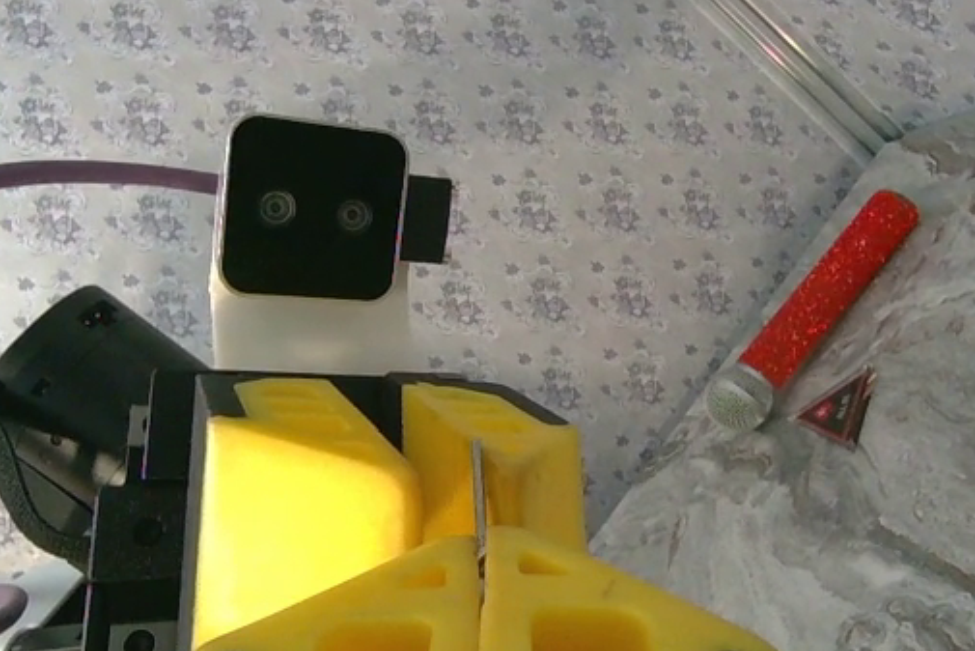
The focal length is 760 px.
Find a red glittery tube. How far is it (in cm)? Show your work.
Location: (875, 236)
Edge pixels: (760, 374), (905, 198)
Apparent span = √((905 − 760)² + (374 − 198)²) = 228 px
True span ≈ 18.4 cm
Depth = focal length × true span / apparent span = 760 × 18.4 / 228 = 61.3 cm
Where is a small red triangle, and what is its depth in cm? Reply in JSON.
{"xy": [836, 416], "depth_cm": 50.9}
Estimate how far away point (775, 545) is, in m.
0.484
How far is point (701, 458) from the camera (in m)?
0.625
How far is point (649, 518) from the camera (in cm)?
63.1
